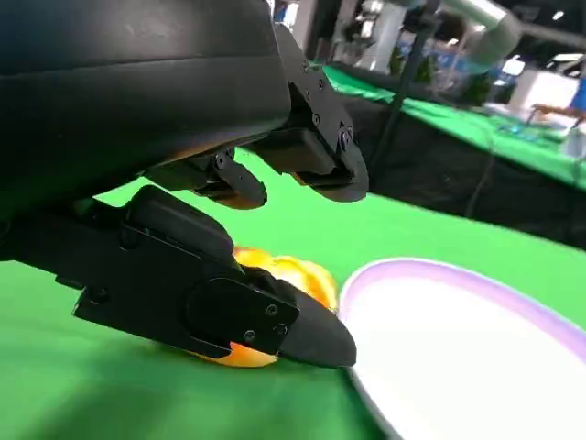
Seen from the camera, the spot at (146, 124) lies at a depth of 5.9 cm.
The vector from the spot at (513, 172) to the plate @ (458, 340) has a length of 65.9 cm.
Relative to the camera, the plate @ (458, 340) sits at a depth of 24.3 cm.
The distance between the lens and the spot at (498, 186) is 78.6 cm.
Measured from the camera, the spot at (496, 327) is 26.5 cm away.
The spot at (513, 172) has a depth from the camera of 76.8 cm.
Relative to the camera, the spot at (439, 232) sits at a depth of 42.8 cm.
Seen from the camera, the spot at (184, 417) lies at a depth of 15.6 cm.
